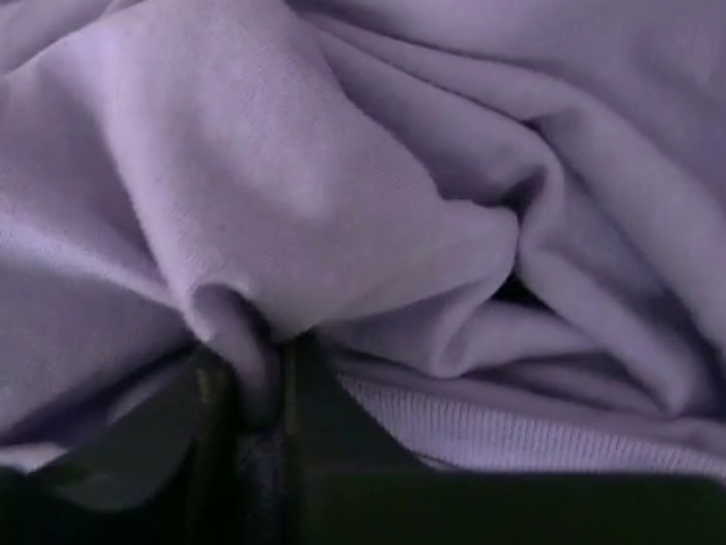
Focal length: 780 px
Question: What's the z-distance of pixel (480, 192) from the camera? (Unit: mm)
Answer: 146 mm

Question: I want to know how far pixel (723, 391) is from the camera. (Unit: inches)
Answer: 5.9 in

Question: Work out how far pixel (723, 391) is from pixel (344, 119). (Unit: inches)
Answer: 3.4 in

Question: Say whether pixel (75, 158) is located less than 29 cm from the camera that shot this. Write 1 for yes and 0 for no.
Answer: 1

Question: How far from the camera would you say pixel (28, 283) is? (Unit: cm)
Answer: 13.5 cm

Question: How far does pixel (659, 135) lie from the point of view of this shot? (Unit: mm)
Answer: 148 mm

